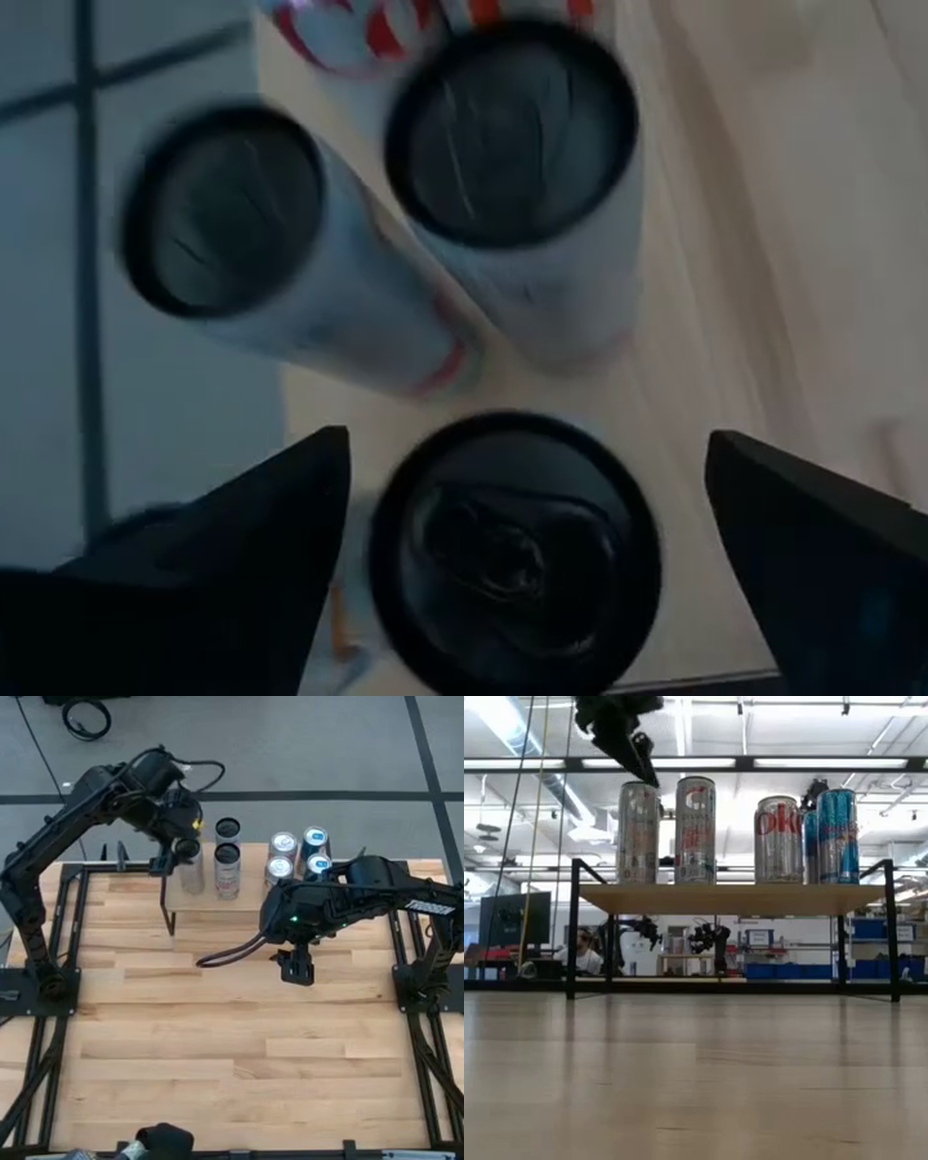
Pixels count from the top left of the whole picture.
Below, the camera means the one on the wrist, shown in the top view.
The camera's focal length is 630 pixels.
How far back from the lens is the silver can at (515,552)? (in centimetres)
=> 11
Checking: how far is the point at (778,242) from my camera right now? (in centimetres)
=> 40
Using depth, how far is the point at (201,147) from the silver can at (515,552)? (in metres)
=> 0.11
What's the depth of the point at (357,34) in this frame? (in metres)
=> 0.21
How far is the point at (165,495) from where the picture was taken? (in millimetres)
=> 1439
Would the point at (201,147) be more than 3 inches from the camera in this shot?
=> Yes
